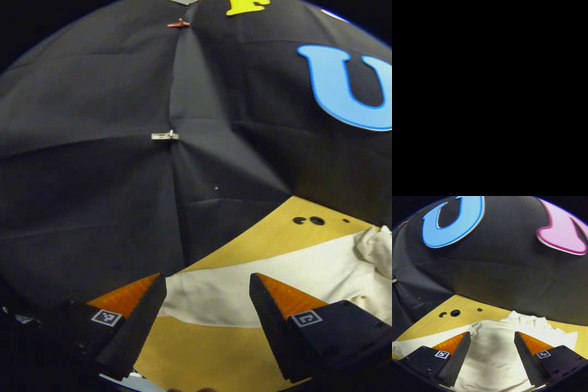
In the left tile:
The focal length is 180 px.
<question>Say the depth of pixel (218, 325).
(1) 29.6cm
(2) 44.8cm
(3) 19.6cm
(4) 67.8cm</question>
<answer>(3) 19.6cm</answer>
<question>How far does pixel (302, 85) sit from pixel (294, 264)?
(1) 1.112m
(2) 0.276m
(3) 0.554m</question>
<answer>(3) 0.554m</answer>
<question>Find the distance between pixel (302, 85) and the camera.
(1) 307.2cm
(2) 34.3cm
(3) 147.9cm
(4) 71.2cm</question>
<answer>(2) 34.3cm</answer>
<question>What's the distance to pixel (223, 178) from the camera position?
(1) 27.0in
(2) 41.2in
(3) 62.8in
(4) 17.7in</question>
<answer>(1) 27.0in</answer>
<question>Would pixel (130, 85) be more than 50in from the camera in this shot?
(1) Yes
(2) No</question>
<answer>(2) No</answer>
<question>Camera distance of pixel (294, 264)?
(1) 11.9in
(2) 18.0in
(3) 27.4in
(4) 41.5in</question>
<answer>(1) 11.9in</answer>
